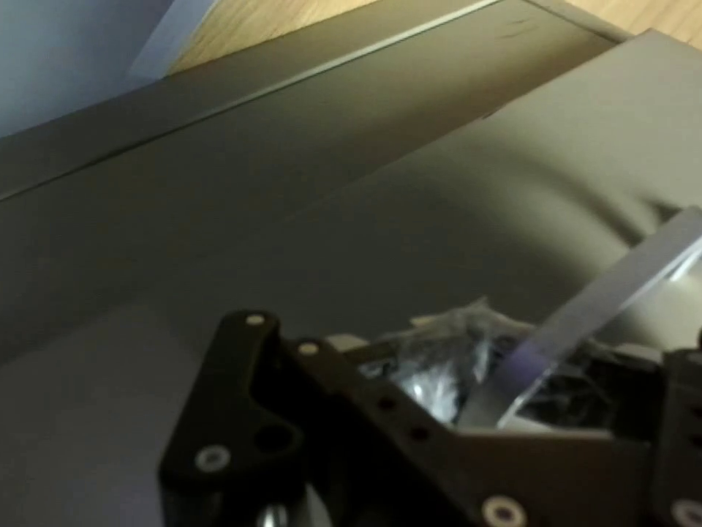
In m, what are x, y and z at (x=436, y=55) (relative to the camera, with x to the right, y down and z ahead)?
(0.049, -0.119, 0.307)

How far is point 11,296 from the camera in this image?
0.201 metres

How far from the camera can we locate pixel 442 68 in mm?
300

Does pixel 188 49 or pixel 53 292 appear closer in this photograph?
pixel 53 292

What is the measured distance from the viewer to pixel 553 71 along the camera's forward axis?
0.300 meters

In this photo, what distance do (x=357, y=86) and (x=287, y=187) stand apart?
84 mm

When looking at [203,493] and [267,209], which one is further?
[267,209]

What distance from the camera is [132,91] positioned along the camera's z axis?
0.280 metres

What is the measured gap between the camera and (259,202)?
0.234 metres

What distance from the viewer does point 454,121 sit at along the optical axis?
0.272 meters

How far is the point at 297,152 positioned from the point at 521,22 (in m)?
0.180

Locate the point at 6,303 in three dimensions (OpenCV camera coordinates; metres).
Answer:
(-0.127, 0.015, 0.199)

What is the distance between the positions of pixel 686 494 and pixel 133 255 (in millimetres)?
197

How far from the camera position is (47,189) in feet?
0.773

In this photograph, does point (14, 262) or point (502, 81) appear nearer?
point (14, 262)

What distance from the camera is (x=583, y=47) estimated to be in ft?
1.035

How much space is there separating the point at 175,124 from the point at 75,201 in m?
0.062
